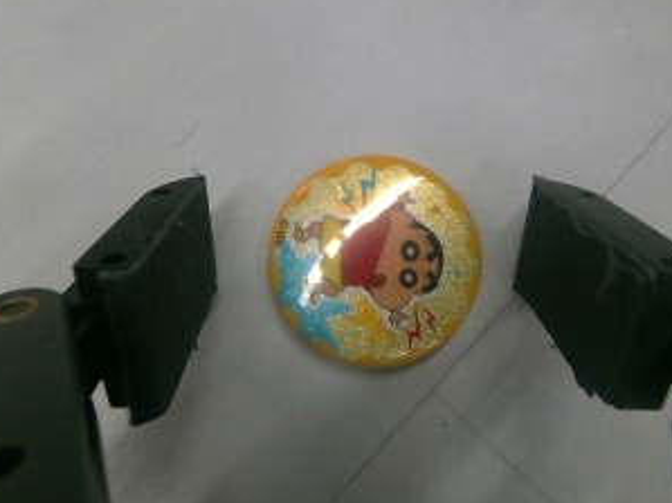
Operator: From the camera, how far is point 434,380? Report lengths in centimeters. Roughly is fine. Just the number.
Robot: 10
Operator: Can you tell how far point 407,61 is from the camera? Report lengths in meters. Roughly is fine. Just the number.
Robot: 0.11
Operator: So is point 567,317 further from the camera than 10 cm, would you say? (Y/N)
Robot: N
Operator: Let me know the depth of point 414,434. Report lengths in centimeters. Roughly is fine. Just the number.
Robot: 10
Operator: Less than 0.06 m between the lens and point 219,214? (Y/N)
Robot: N
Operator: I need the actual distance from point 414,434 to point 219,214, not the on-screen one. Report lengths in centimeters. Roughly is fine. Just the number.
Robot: 6
